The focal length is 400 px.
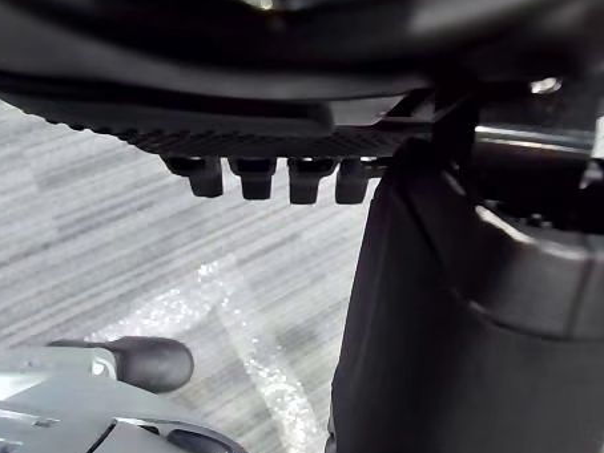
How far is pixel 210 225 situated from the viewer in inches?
23.50

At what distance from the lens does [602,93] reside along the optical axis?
5.3 centimetres

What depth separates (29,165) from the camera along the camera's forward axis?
0.544 meters

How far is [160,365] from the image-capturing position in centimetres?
47.6

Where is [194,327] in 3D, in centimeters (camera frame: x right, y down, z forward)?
(-15.6, 14.8, 56.8)

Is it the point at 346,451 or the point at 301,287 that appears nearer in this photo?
the point at 346,451

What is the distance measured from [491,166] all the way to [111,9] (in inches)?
1.90

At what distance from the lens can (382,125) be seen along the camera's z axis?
0.237 ft

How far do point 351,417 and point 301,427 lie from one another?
58.1cm

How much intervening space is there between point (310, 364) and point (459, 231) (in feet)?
1.952

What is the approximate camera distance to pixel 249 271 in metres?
0.601

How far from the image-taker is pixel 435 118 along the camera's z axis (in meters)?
0.061

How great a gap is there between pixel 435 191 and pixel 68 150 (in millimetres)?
630

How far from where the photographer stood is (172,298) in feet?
1.855

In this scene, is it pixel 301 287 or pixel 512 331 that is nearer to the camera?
pixel 512 331

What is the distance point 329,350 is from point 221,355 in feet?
0.541

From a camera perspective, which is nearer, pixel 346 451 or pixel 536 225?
pixel 536 225

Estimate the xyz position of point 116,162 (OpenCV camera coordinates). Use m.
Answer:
(-0.276, -0.094, 0.574)

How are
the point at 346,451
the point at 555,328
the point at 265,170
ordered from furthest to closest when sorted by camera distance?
the point at 265,170
the point at 346,451
the point at 555,328

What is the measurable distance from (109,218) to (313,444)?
44.6cm

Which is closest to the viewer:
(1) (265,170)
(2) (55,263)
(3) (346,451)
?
(3) (346,451)

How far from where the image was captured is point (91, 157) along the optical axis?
56.6cm

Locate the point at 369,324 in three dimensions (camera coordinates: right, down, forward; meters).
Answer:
(0.011, 0.016, 0.063)
